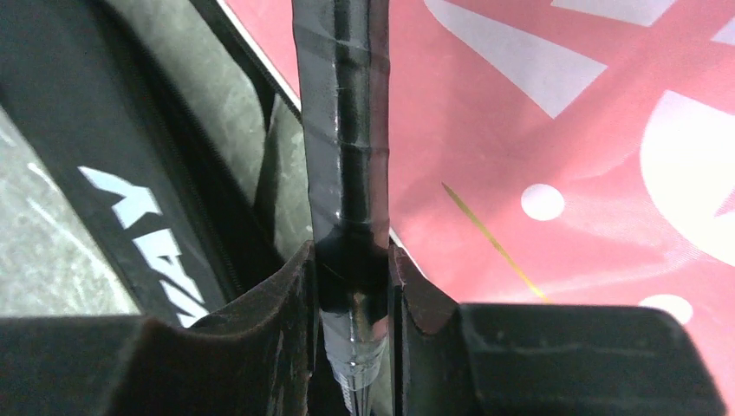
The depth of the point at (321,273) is 13 centimetres.
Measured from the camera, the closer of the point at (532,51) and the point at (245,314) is the point at (245,314).
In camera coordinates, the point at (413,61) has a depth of 14 centimetres.
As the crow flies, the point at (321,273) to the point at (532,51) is 10 centimetres.
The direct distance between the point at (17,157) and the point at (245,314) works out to 35 centimetres.
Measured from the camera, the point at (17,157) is 30 centimetres away.
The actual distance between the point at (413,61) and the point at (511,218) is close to 7 centimetres.
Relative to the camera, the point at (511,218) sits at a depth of 15 centimetres.
